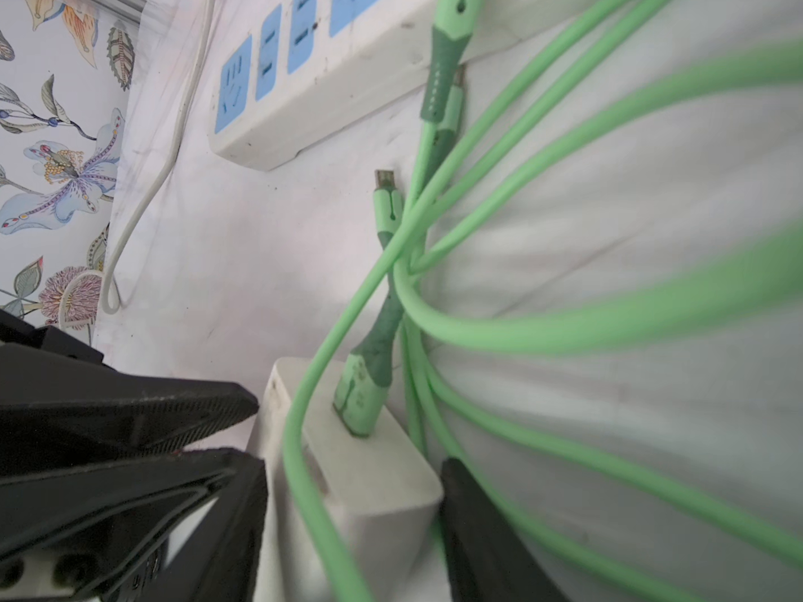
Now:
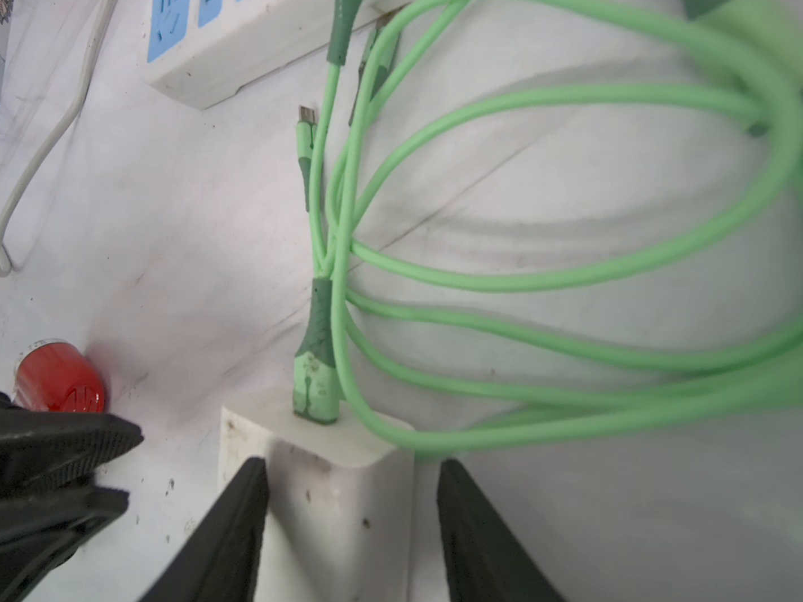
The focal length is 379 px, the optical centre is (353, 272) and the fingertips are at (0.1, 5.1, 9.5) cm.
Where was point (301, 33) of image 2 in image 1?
[352, 100]
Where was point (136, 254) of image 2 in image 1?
[209, 308]
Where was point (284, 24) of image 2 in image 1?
[334, 94]
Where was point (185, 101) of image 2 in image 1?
[249, 165]
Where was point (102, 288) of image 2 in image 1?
[183, 333]
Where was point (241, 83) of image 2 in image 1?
[299, 148]
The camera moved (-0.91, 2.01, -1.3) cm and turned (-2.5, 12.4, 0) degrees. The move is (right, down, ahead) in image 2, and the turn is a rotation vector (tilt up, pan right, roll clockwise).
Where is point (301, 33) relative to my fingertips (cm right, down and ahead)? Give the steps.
Same point in image 1: (352, 100)
Lens distortion: small, but non-square pixels can throw off triangulation
Depth ≈ 13.9 cm
Right of the camera ≈ -1.9 cm
Down from the camera ≈ -8.2 cm
From the fingertips = (right, down, depth) - fingertips = (-1.9, -8.2, 13.9) - (0.1, 5.1, 9.5) = (-2.0, -13.3, 4.4) cm
Between the fingers? no
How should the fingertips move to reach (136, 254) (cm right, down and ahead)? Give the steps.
Same point in image 1: (209, 308)
Lens distortion: small, but non-square pixels can throw off triangulation
Depth ≈ 22.3 cm
Right of the camera ≈ -12.8 cm
Down from the camera ≈ -0.9 cm
From the fingertips = (right, down, depth) - fingertips = (-12.8, -0.9, 22.3) - (0.1, 5.1, 9.5) = (-12.9, -6.0, 12.8) cm
Between the fingers? no
